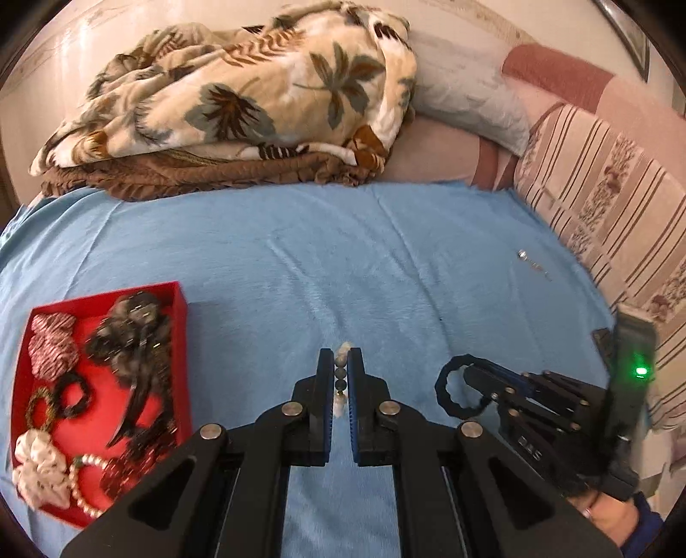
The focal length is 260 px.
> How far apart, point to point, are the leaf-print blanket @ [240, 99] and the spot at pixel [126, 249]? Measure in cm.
27.4 cm
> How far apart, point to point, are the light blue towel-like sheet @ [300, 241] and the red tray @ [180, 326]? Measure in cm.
18.5 cm
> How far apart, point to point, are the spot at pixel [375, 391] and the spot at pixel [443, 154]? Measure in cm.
57.1 cm
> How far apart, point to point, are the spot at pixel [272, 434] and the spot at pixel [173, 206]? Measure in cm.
42.5 cm
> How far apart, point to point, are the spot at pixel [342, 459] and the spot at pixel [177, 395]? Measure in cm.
13.6 cm
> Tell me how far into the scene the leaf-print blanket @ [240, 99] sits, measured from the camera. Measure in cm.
29.8 cm
